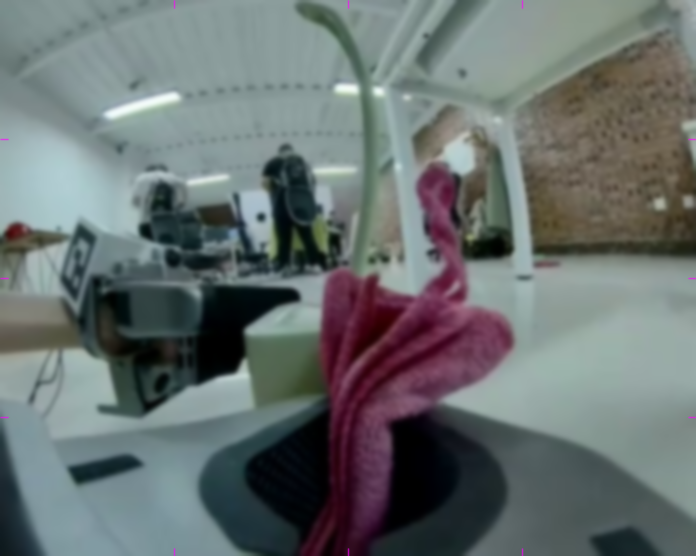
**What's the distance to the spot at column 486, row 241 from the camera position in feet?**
7.5 feet

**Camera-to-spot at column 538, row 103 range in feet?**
5.5 feet

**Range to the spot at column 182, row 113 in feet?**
9.8 feet

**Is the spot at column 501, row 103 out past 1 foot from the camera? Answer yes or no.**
Yes

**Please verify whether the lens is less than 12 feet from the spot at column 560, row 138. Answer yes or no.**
Yes

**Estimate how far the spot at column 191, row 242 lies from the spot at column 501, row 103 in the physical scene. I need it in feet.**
12.4 feet

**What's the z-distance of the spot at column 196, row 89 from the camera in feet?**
8.5 feet

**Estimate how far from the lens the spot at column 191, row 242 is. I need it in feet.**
10.2 feet

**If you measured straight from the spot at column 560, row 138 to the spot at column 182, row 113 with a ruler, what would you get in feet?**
17.0 feet

